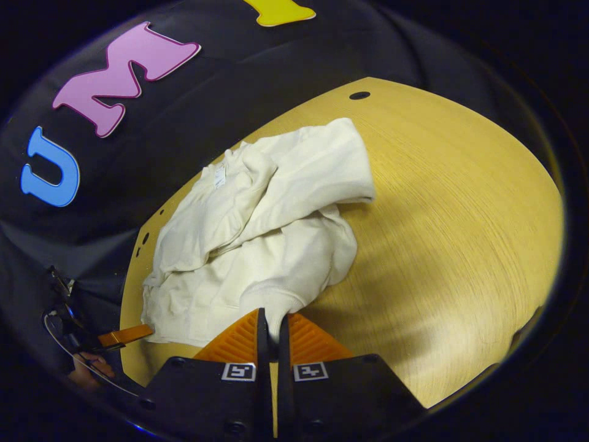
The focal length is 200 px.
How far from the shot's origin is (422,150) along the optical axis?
219 millimetres

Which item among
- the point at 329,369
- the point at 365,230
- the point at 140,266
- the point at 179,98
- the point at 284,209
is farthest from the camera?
the point at 140,266

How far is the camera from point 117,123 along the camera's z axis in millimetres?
285

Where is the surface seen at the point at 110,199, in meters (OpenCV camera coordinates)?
(-0.632, -0.093, 0.461)

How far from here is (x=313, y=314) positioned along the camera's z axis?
0.182 m

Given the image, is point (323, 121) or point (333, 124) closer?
point (333, 124)

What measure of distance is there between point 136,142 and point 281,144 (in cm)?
40.5

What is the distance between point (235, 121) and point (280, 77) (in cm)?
19.4

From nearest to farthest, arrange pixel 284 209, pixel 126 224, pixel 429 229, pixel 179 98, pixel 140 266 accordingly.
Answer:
pixel 429 229, pixel 284 209, pixel 179 98, pixel 140 266, pixel 126 224

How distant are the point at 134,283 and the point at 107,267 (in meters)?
0.346

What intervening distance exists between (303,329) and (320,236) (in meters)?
0.111

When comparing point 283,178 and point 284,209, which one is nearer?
point 284,209

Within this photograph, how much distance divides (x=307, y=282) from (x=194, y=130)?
1.723ft

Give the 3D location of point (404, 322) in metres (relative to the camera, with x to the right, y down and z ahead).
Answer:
(0.102, 0.099, 0.134)

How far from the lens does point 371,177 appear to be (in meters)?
0.217

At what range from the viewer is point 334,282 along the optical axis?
18.8 centimetres

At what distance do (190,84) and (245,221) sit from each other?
0.419m

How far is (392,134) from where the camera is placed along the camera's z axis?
0.263 meters

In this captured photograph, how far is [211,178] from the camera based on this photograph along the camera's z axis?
494mm

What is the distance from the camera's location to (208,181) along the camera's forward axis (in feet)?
1.615

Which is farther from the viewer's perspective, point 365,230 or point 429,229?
point 365,230

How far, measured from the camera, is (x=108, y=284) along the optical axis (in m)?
0.591

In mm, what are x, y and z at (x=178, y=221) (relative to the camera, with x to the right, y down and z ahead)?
(-300, -1, 450)
